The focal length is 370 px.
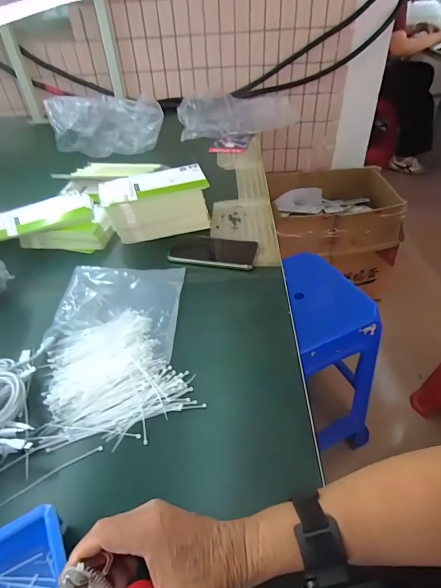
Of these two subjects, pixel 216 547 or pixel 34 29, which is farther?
pixel 34 29

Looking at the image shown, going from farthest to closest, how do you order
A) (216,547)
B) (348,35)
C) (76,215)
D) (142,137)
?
(348,35) → (142,137) → (76,215) → (216,547)

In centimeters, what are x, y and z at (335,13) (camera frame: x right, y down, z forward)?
(34.1, -83.3, 109.1)

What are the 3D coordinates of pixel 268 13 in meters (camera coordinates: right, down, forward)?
(0.142, -0.827, 1.084)

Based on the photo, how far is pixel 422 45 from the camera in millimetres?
1756

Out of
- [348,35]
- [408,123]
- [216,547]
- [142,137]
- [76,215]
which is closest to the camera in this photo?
[216,547]

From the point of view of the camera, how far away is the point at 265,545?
30.6 centimetres

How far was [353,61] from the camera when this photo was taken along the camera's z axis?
120.0cm

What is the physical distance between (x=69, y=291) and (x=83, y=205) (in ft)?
0.731

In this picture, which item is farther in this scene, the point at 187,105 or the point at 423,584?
the point at 187,105

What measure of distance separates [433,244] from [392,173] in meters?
0.518

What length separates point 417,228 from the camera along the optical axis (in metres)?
2.381

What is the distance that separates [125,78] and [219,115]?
1.180ft

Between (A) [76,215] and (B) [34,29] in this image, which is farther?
(B) [34,29]

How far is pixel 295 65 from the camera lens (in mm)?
1196

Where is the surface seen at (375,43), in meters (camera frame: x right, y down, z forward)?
(0.489, -0.791, 1.163)

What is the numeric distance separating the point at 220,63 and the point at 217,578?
1.302 meters

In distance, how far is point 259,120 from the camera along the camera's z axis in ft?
3.866

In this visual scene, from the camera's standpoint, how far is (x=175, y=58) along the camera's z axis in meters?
1.152

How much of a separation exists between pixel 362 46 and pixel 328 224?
56.1 cm

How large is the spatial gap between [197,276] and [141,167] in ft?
1.179

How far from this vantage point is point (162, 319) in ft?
1.861

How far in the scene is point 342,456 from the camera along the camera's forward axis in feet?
3.711
